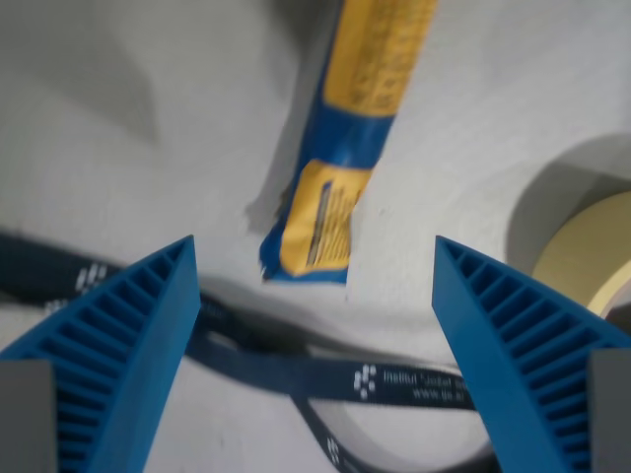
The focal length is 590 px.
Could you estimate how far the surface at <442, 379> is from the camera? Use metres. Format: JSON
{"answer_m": 0.293}
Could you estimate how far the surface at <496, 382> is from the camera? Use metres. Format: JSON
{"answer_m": 0.114}
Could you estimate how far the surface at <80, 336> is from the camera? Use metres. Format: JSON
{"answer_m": 0.107}
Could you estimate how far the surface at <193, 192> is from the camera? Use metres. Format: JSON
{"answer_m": 0.261}
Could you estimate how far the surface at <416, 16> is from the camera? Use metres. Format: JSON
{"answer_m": 0.204}
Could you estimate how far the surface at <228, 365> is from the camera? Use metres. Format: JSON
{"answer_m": 0.276}
